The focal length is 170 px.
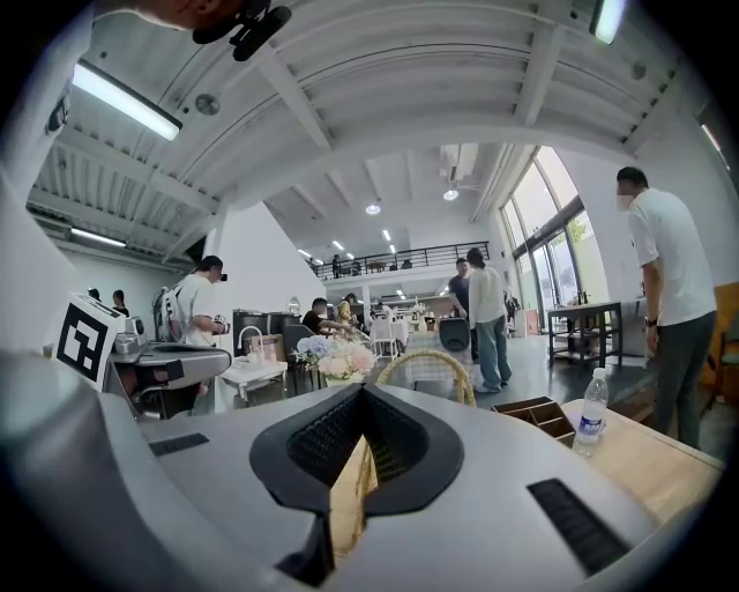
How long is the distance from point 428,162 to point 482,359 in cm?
455.4

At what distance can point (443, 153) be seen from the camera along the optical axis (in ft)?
10.517

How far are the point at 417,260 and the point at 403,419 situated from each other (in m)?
5.942

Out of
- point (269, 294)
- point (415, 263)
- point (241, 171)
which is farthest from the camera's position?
point (415, 263)

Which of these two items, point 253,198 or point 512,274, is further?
point 512,274

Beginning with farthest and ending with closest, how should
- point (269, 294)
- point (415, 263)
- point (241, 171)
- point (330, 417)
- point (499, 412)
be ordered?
point (415, 263) > point (269, 294) > point (241, 171) > point (499, 412) > point (330, 417)

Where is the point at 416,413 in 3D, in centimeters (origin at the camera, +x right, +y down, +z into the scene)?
(2.2, 5.2, 6.8)

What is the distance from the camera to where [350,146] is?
4.012ft

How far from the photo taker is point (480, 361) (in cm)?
149.2

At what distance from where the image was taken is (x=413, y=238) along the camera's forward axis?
5.606 m

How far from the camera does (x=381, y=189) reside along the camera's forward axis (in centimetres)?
466.6

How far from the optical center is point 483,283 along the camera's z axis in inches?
57.84

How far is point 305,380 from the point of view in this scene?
210.2 centimetres

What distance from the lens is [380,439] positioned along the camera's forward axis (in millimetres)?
84

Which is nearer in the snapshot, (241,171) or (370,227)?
(241,171)

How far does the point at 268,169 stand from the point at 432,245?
5132 mm

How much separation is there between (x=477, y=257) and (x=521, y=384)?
1440 mm

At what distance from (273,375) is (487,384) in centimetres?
195.6

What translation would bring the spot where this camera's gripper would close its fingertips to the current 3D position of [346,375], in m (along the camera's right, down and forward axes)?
(-0.039, 0.122, 0.264)

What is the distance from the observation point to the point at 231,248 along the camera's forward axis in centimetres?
172.8

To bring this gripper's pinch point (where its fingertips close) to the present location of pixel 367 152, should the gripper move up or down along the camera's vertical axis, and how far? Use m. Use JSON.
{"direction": "up", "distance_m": 1.338}

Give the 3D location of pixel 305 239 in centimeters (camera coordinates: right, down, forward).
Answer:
(-225.0, -207.1, 593.3)

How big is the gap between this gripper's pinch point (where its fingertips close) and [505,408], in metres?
0.533

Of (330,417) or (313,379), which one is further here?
(313,379)

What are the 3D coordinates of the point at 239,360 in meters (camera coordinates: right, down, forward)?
(-1.219, 0.599, 1.388)

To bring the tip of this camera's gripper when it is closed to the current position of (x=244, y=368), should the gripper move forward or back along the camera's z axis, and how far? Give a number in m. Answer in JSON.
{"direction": "forward", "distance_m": 1.037}

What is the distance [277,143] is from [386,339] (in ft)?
10.499
